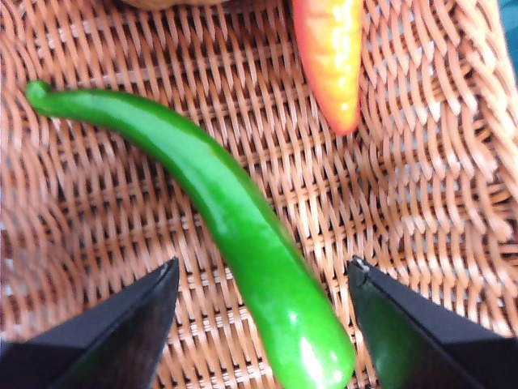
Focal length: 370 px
How far does the pepper at pixel (242, 231) sit to either side of the jaws? Measure in cm.
0.8 cm to the left
Give the vertical distance between the gripper's pointing direction and the pepper at pixel (242, 231) in the hand-mounted camera view. Measure in cm.
1.4 cm up
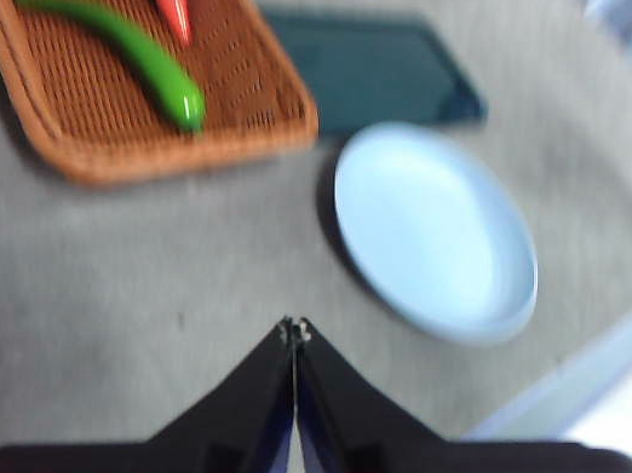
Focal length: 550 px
How far does the wicker basket at pixel (260, 103) sit to either side of the jaws?
Options: 2.5 cm to the right | 2.5 cm to the left
2.5 cm to the left
Give the vertical distance between the gripper's pointing direction and the wicker basket at pixel (260, 103) in the hand-mounted camera view. Measure in cm.
1.4 cm up
